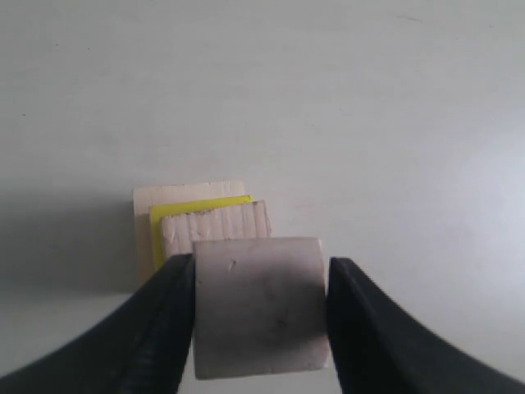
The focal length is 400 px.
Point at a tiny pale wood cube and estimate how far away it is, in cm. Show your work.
Location: (252, 268)
Opposite edges: (196, 310), (324, 303)
Size in the image = sqrt((324 - 196)**2 + (310 - 303)**2) = 128 px
True size ~ 3.6 cm
Depth = focal length * true size / size in the image = 400 * 3.6 / 128 = 11.2 cm
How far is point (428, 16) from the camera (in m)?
0.482
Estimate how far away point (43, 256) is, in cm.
33.3
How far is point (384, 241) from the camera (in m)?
0.417
